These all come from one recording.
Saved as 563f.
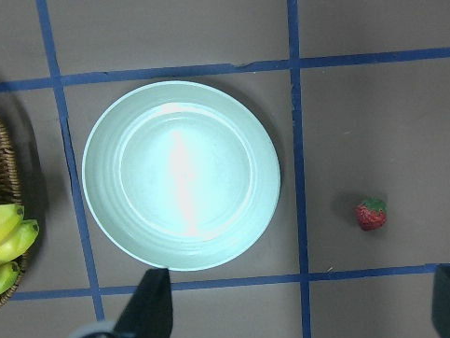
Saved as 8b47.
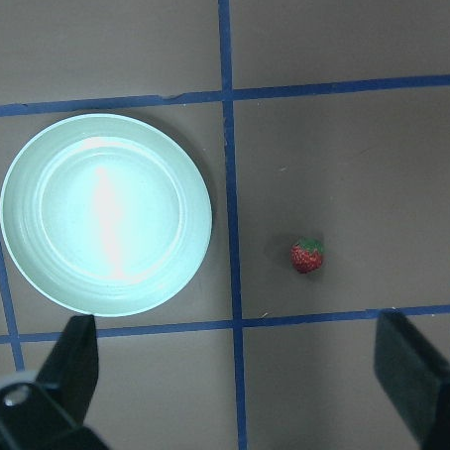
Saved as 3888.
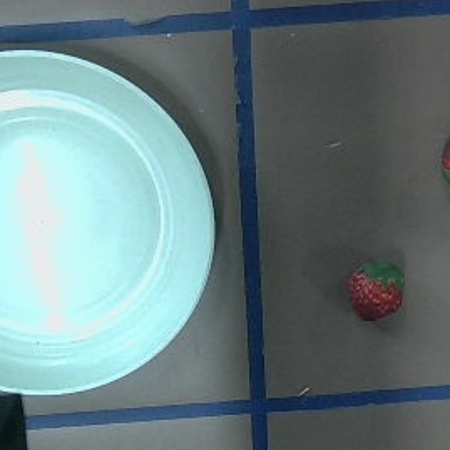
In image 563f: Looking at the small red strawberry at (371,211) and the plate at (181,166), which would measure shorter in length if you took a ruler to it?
the small red strawberry
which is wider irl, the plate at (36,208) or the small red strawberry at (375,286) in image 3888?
the plate
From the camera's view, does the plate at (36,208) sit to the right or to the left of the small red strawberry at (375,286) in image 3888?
left
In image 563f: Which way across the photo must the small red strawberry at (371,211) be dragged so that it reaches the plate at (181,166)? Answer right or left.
left
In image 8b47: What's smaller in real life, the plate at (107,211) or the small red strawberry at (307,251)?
the small red strawberry
